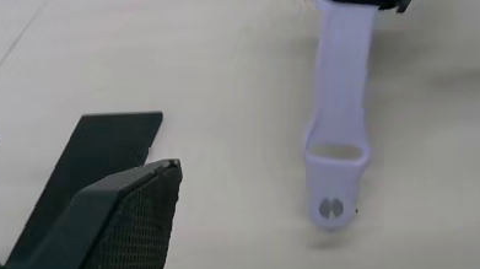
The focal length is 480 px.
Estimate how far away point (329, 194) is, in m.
0.207
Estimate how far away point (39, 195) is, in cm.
27.0
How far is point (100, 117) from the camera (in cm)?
30.3
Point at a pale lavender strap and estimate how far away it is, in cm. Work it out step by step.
Pixel: (343, 130)
Edge pixels: (333, 229), (344, 3)
Span in pixels = √((344 - 333)² + (229 - 3)²) = 226 px
Actual span ≈ 9.6 cm
Distance = focal length · actual span / span in pixels = 480 · 9.6 / 226 = 20.4 cm
